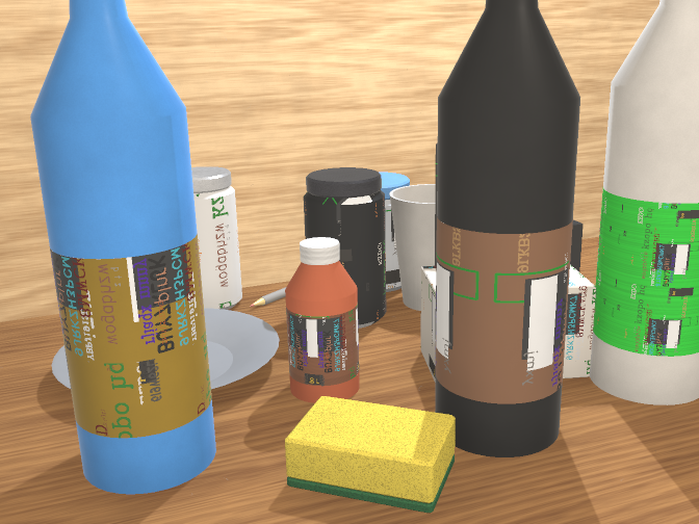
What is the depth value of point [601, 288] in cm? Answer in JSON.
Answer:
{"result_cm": 59.2}
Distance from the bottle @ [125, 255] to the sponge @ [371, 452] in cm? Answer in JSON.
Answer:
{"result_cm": 18.5}
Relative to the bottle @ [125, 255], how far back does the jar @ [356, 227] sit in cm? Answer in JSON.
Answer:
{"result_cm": 25.6}
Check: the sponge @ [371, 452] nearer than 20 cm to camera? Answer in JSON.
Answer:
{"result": false}
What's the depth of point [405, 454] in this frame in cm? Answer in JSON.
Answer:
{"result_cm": 46.2}
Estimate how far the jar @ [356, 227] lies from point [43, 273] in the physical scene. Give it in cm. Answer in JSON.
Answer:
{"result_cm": 55.5}
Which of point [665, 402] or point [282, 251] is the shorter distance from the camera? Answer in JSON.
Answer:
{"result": "point [665, 402]"}
